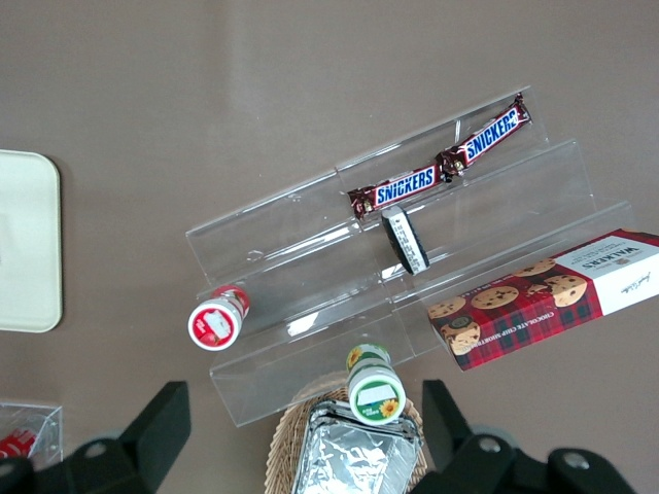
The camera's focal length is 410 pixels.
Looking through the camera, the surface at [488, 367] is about 0.614 m away.
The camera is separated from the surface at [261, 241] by 0.574 m.
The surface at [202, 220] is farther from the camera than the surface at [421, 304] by 0.111 m.
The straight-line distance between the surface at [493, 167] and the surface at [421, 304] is 0.240 m.
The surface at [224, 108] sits 0.554 m from the camera.
